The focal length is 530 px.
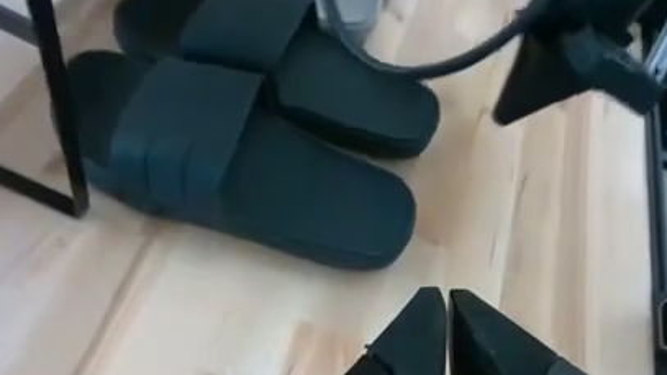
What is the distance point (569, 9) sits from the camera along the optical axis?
32.8cm

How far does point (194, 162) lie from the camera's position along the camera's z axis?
35.5 cm

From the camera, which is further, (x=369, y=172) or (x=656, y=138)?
(x=656, y=138)

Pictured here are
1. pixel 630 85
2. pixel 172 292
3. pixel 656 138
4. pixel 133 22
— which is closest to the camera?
pixel 630 85

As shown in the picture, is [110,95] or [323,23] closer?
[110,95]

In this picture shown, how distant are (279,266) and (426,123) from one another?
0.185 m

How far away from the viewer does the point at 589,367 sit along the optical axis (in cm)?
43.6

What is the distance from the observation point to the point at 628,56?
30.5cm

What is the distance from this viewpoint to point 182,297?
36.6cm

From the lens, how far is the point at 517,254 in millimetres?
478

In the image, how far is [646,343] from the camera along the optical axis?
47.2cm

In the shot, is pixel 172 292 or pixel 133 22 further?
pixel 133 22

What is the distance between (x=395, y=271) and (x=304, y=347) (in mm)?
101

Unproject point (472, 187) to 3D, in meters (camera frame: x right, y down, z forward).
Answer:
(0.136, 0.000, 0.504)

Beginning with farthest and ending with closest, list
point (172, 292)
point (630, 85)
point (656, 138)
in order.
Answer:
point (656, 138)
point (172, 292)
point (630, 85)

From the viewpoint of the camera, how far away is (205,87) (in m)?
0.393

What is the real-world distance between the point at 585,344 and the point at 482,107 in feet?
0.880

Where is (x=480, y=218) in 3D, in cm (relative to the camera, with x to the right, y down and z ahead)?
(13.9, 2.9, 48.7)

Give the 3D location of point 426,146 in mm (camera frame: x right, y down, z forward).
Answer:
(92, -40, 512)

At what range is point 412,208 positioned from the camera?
42.6 cm

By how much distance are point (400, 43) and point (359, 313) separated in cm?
32.3

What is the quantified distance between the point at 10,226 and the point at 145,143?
98mm

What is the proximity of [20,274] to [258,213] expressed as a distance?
0.146 metres
